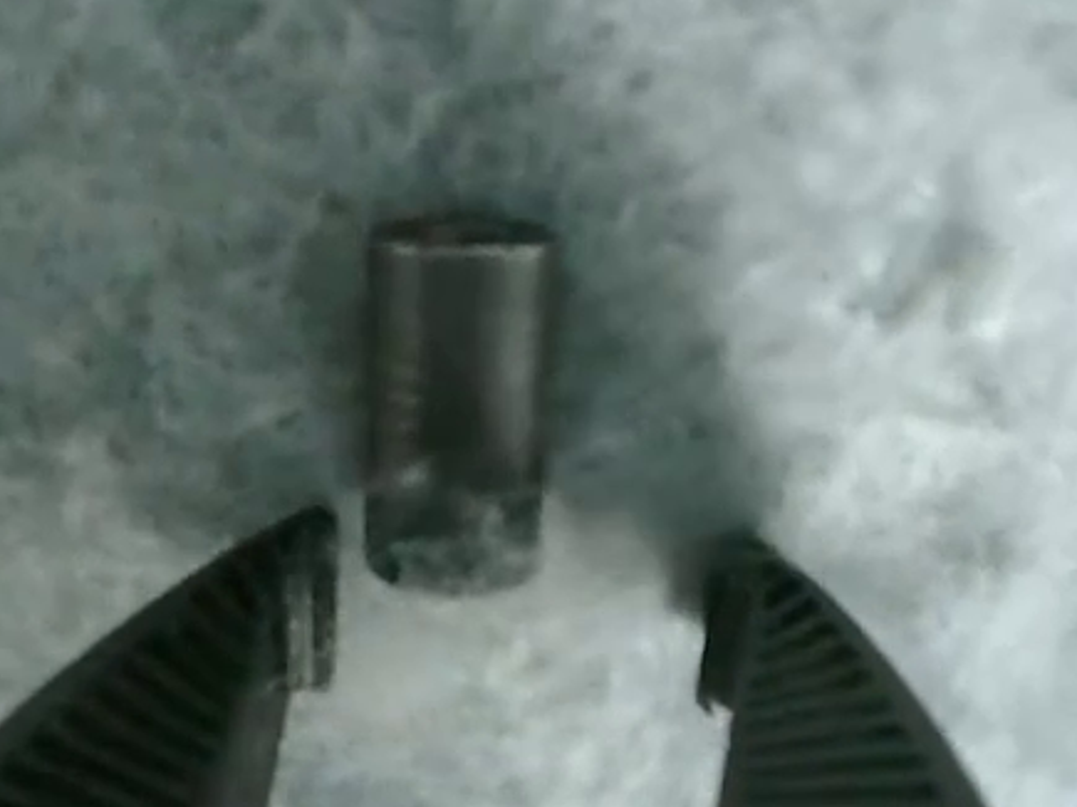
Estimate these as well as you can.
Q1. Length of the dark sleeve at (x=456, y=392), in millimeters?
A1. 37

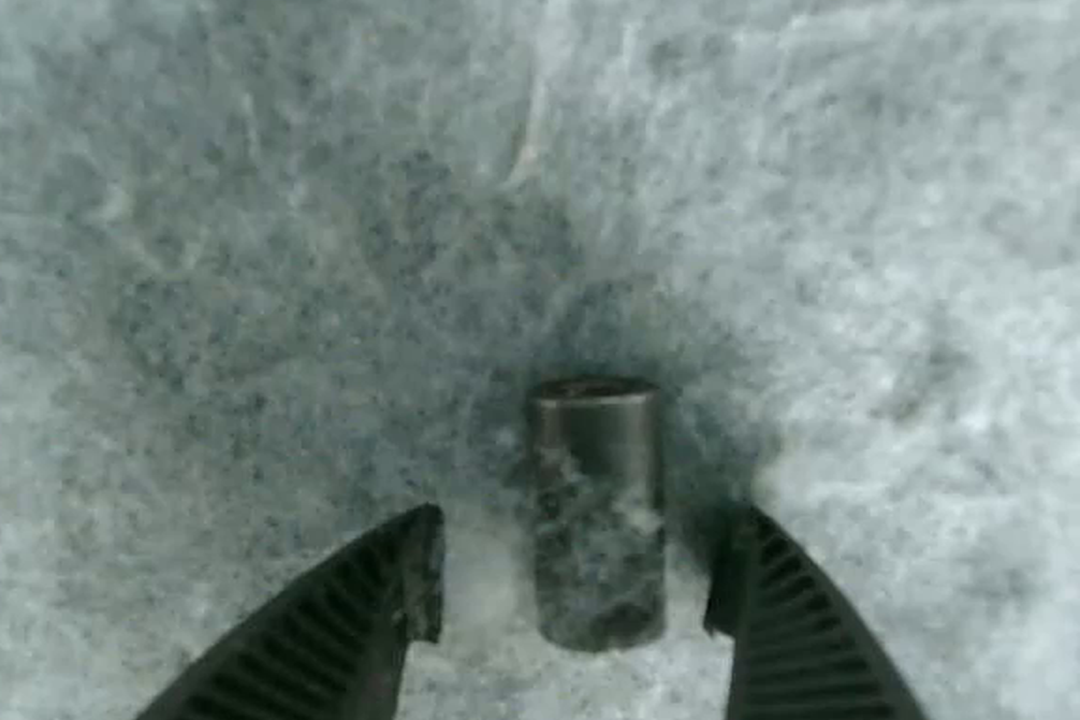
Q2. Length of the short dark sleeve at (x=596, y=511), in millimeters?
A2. 37

